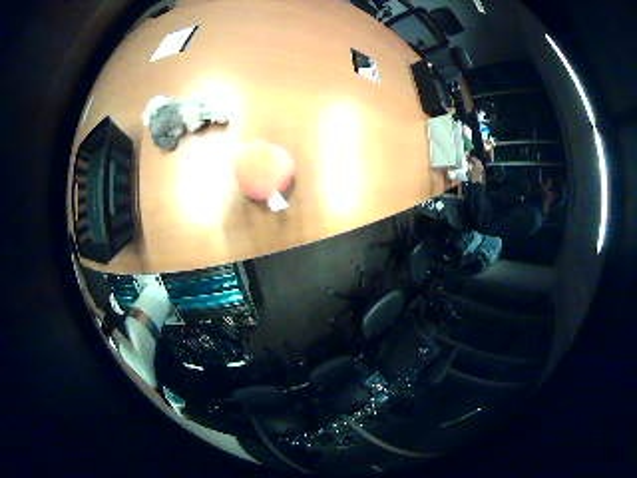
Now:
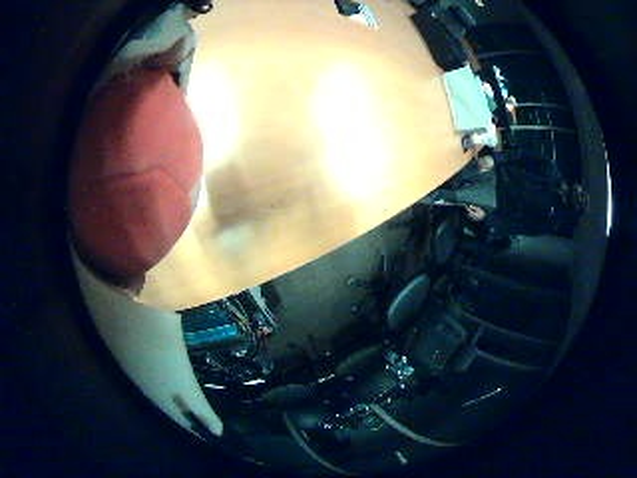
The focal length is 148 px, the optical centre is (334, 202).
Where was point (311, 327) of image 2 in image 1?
[289, 332]
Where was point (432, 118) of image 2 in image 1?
[410, 156]
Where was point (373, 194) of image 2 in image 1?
[356, 205]
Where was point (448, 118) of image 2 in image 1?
[426, 155]
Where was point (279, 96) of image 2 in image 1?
[308, 135]
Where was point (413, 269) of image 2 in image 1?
[389, 286]
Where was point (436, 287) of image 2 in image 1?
[411, 306]
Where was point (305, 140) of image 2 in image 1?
[320, 165]
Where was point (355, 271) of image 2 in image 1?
[335, 284]
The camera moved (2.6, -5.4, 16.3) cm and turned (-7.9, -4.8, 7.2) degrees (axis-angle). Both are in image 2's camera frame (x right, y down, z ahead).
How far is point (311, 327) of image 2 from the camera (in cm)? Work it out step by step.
In image 1: (289, 332)
Lens distortion: too large to triangulate
Depth by eye ~ 120.3 cm
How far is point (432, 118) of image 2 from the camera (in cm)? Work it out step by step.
In image 1: (410, 156)
Lens distortion: too large to triangulate
Depth by eye ~ 46.1 cm
